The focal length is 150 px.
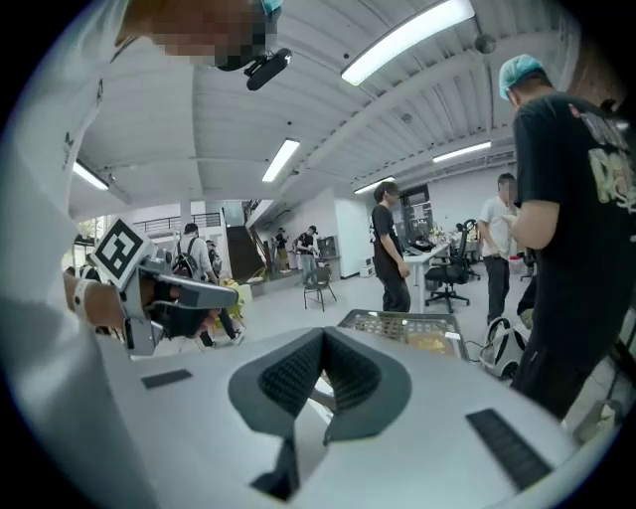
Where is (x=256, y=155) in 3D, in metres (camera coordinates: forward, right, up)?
(2.374, -1.247, 1.827)

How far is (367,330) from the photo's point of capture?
723mm

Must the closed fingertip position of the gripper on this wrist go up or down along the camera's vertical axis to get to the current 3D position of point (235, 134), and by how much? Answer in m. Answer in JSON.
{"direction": "up", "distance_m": 1.836}

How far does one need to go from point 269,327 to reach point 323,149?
3.066 meters

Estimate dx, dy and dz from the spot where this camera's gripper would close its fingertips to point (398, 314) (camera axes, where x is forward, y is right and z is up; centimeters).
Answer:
(68.7, 44.9, -30.7)

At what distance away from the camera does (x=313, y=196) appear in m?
4.831

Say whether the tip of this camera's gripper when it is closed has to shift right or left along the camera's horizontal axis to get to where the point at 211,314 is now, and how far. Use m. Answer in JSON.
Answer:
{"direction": "left", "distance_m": 0.159}

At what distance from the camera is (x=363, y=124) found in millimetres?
1698

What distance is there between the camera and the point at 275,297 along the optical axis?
3470 millimetres

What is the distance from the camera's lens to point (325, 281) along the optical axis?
2.678m

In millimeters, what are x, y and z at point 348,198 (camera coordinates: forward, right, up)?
(4584, 783, 1758)

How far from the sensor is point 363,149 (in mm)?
2669

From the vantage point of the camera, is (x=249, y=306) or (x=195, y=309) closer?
(x=195, y=309)

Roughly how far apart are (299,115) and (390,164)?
2733mm

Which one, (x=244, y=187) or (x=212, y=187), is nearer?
(x=212, y=187)

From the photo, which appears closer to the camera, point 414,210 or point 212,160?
point 212,160

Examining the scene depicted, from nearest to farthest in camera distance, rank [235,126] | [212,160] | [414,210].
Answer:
[235,126], [212,160], [414,210]

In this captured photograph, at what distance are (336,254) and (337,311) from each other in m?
2.182

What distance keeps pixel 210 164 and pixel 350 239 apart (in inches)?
156.56

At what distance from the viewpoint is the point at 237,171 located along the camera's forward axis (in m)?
2.722

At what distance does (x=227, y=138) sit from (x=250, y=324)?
297.1 cm

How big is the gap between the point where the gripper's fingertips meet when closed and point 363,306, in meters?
2.547

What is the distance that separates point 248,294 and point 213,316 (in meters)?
3.628

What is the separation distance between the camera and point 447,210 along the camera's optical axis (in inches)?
149.68

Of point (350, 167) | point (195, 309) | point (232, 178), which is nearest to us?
point (195, 309)

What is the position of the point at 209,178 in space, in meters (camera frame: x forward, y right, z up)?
(2.630, -2.523, 1.654)

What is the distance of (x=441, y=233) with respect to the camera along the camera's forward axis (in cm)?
313.0
